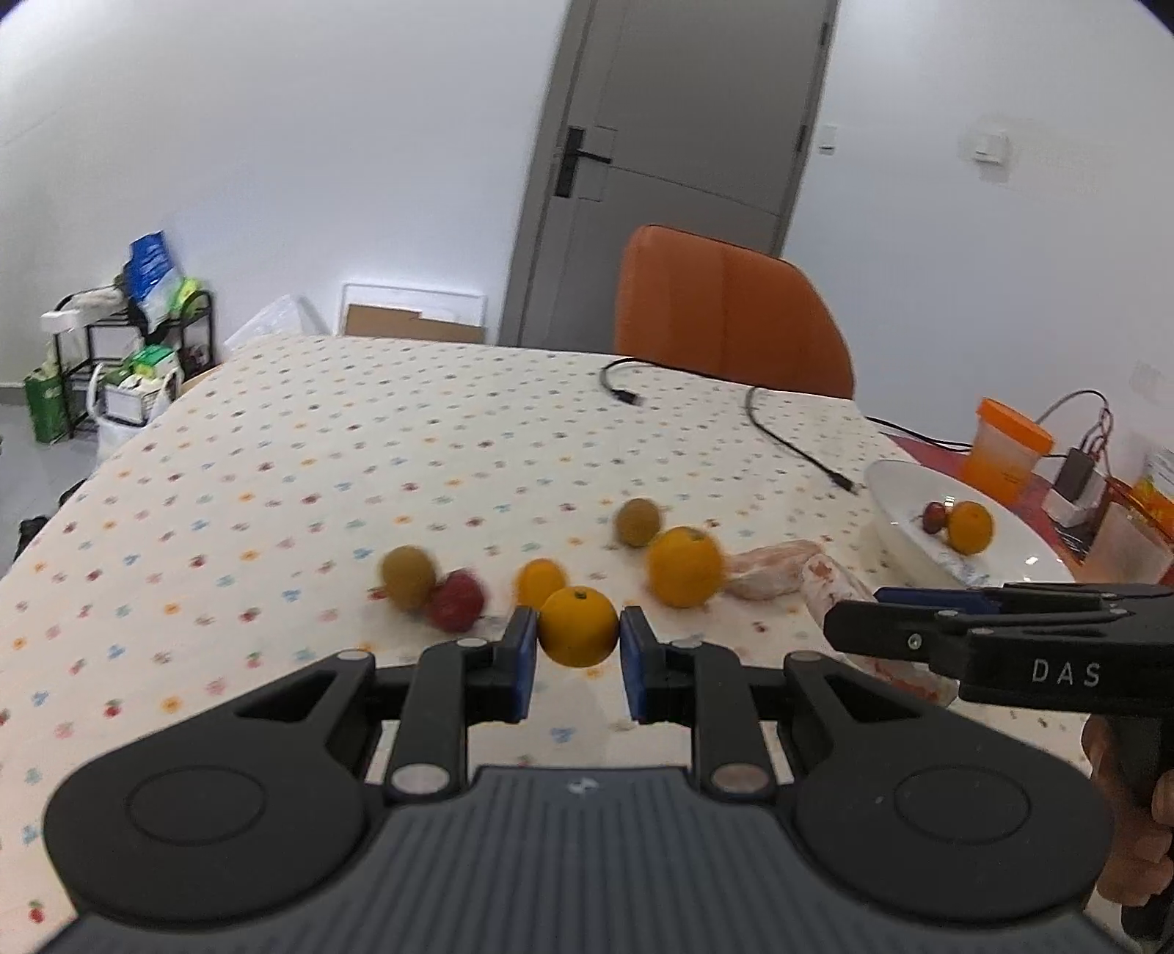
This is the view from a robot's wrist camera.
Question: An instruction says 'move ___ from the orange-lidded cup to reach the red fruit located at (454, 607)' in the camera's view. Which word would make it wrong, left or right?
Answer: right

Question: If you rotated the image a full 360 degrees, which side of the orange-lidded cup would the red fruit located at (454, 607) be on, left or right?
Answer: left

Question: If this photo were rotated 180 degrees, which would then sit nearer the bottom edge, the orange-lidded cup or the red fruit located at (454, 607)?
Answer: the orange-lidded cup

